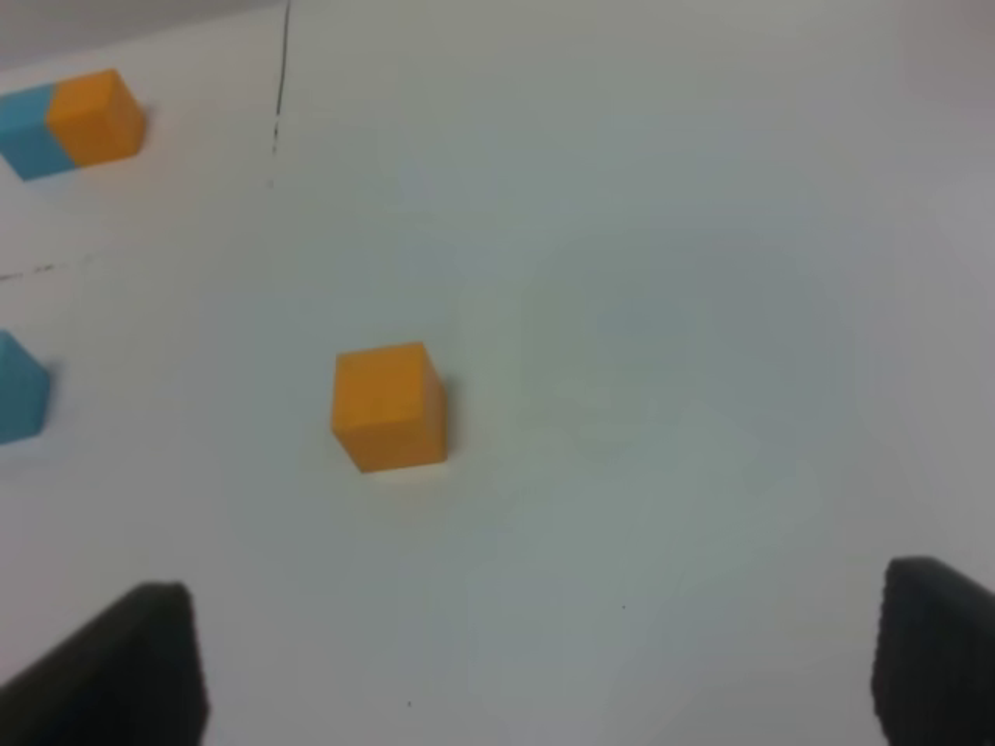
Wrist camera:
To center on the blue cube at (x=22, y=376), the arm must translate left.
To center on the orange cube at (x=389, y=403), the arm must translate left.
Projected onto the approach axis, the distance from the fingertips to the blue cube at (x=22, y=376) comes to 0.28m.
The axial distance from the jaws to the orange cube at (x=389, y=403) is 0.22m.
